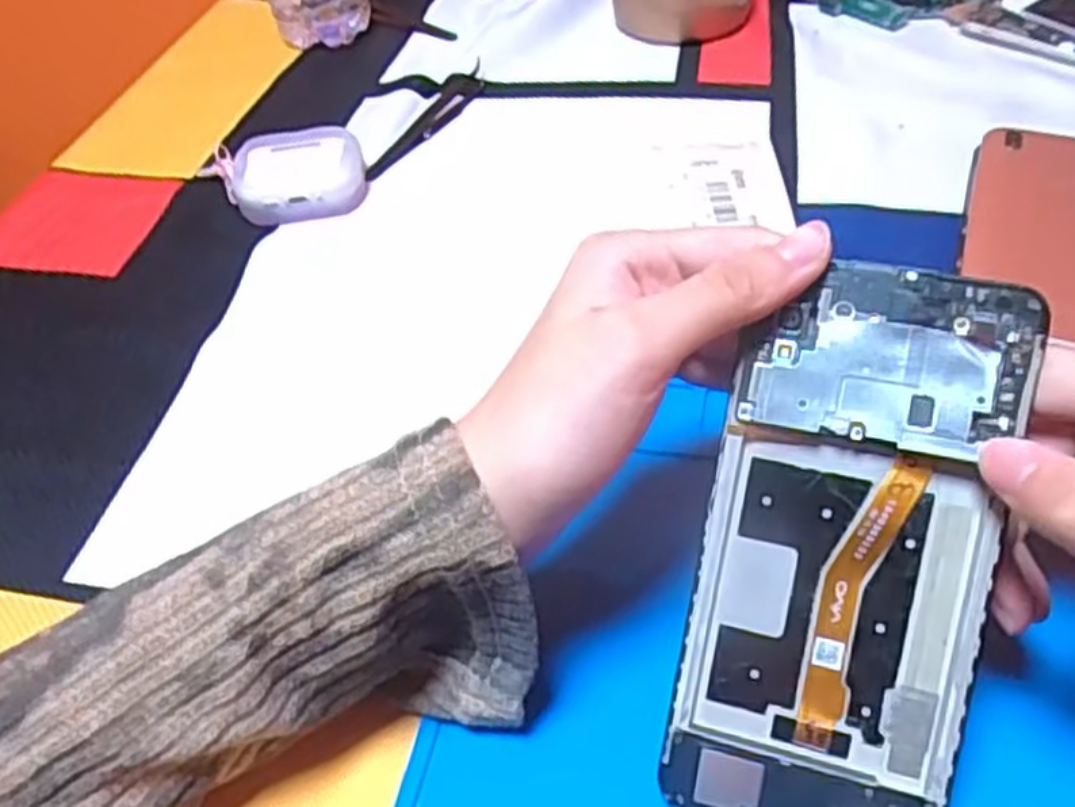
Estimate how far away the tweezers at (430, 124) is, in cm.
54.6
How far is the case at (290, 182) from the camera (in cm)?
49.5
